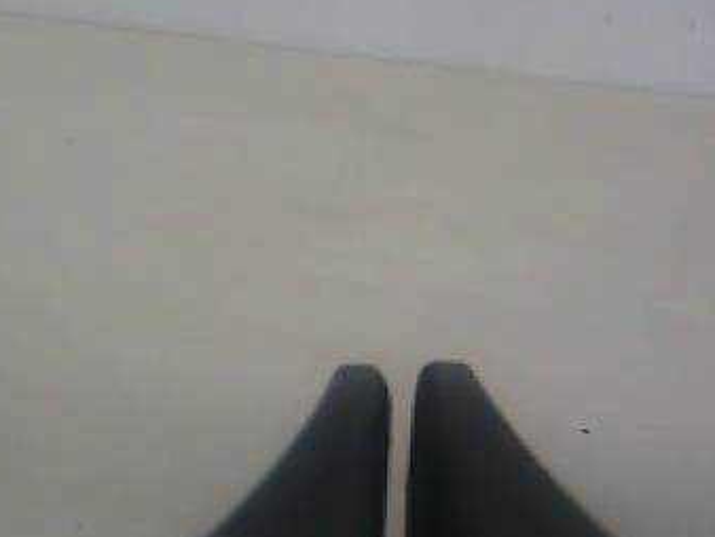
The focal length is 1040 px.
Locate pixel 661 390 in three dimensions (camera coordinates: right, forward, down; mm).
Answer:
(127, 435, 51)

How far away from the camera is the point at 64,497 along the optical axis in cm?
37.2

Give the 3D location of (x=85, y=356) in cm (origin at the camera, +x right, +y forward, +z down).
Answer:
(-11.0, 43.4, 3.5)

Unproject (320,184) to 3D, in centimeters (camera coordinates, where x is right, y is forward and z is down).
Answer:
(-2.0, 56.0, -4.5)

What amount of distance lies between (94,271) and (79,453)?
0.115 meters

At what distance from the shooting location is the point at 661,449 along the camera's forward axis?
40.5 centimetres

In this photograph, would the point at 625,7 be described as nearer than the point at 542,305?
No

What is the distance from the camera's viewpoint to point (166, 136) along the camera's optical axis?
59.3cm

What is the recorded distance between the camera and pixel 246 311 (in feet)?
1.522

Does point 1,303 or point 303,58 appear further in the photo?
point 303,58

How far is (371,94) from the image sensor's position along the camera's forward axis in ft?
2.162

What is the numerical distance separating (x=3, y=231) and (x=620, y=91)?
40.2cm

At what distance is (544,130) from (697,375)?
9.11 inches

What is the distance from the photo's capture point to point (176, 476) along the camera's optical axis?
38.2 cm

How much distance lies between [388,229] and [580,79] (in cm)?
24.4

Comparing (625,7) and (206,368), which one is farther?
(625,7)

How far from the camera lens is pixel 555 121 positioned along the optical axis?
2.104ft

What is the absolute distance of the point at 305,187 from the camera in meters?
0.557

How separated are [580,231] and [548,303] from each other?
0.070 metres

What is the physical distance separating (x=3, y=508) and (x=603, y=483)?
21.2 cm

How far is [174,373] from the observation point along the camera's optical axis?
0.428 m
